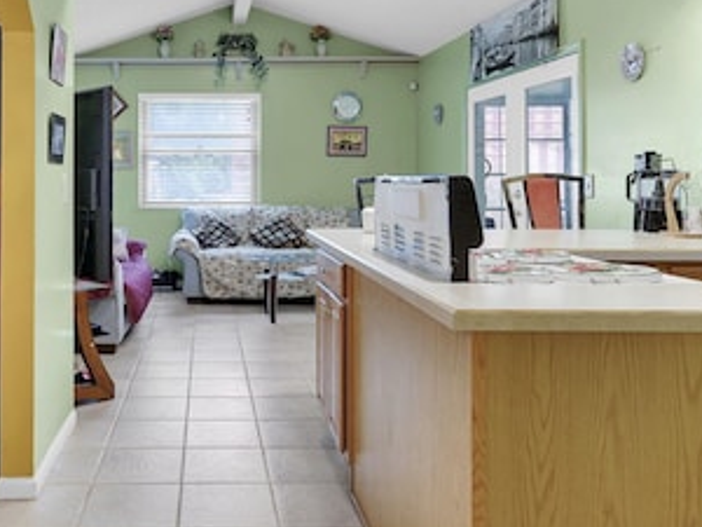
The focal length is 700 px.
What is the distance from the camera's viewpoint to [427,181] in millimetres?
1957

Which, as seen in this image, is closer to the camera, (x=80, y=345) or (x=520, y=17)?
(x=80, y=345)

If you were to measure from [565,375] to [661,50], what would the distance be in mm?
3062

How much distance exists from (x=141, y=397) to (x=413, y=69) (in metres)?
5.41

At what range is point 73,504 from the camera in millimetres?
2551

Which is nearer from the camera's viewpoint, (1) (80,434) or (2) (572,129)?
(1) (80,434)

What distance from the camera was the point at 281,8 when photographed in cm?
737

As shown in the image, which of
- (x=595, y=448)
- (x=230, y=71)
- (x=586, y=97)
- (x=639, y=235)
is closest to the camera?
(x=595, y=448)

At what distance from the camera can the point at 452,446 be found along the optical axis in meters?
1.69

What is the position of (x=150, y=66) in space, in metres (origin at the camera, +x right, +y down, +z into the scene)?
(-2.18, -2.15, 7.27)

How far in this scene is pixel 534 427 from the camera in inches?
63.8

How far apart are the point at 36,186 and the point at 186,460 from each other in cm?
133

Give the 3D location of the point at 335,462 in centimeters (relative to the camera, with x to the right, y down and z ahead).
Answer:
(-9, 83, 313)

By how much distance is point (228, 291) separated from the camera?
6.59 m

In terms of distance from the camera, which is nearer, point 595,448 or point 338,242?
point 595,448

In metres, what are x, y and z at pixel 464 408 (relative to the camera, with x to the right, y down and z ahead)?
(0.22, 0.30, 1.61)

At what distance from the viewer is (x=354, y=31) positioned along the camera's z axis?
7.56 metres

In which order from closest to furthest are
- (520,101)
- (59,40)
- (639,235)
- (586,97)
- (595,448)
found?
(595,448) < (59,40) < (639,235) < (586,97) < (520,101)

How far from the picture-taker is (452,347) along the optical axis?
167cm

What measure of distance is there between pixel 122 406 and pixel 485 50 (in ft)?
14.7

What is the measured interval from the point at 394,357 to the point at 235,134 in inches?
231

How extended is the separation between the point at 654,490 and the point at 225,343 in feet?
12.4

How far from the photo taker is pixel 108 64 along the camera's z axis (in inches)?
280
